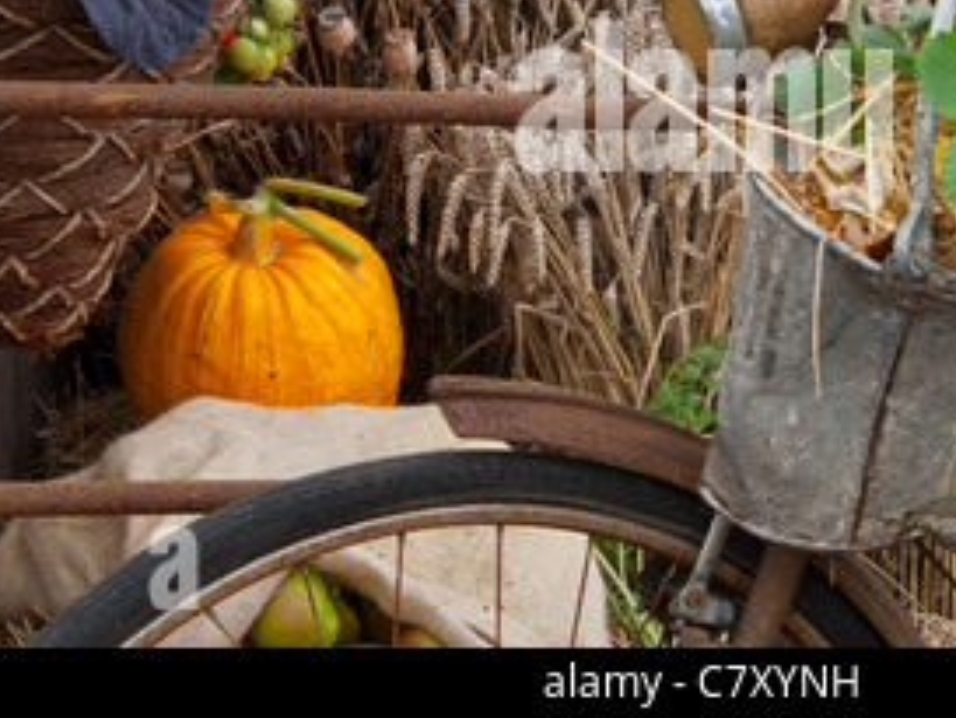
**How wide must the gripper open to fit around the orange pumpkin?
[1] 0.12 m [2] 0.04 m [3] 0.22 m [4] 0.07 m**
[3]

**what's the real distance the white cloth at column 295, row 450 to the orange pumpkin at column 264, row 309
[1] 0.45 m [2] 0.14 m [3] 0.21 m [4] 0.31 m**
[4]

